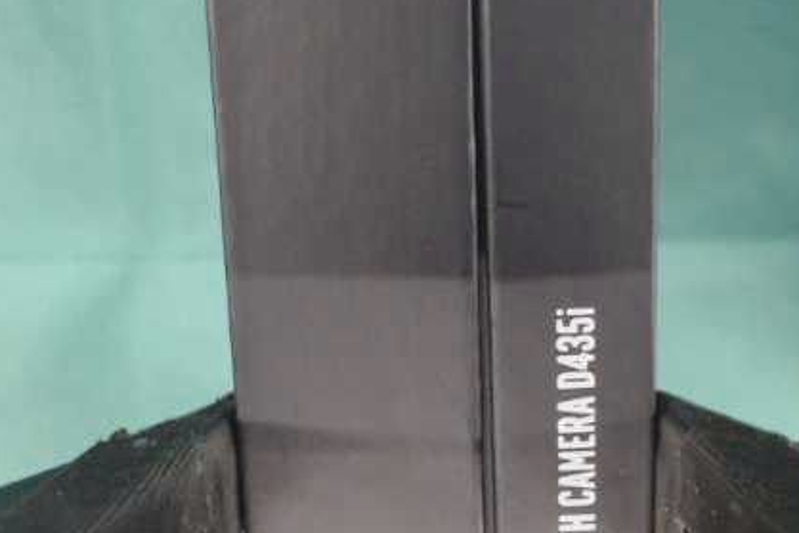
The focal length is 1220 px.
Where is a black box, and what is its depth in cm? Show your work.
Pixel: (436, 92)
Endpoints: (236, 361), (650, 361)
Size in pixels = 650 - 236 = 414 px
Real size ≈ 4.9 cm
Distance = focal length * real size / size in pixels = 1220 * 4.9 / 414 = 14.4 cm
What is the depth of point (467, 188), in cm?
13.8
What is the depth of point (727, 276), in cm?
31.5
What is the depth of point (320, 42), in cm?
13.3
